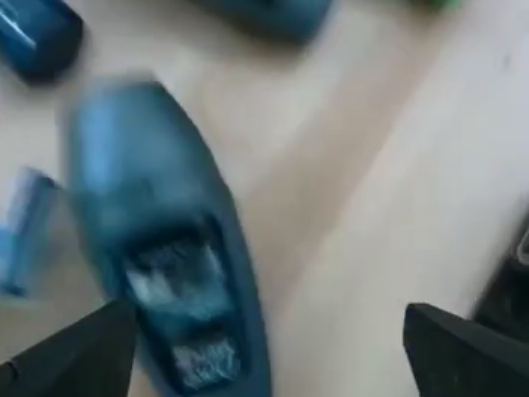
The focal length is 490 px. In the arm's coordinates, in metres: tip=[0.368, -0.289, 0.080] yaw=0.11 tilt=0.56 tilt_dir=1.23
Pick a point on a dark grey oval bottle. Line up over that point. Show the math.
Dark grey oval bottle: pixel (170, 284)
Spot straight below the gripper: (237, 320)
Offset right in the picture ~ -0.019 m
Offset up in the picture ~ 0.009 m
Picture right, in the arm's axes = (cos(yaw), sin(yaw)) = (cos(0.11), sin(0.11)) = (0.994, 0.110)
Picture up, in the arm's axes = (-sin(yaw), cos(yaw)) = (-0.110, 0.994)
Move = offset right * picture right + offset up * picture up = -0.019 * (0.994, 0.110) + 0.009 * (-0.110, 0.994) = (-0.020, 0.007) m
Goal = tip + move = (0.368, -0.289) + (-0.020, 0.007) = (0.348, -0.282) m
Length of the move = sqrt((-0.020)**2 + 0.007**2) = 0.021 m
Lined up before the move (within 0.02 m)? 0.021 >= 0.02, so no
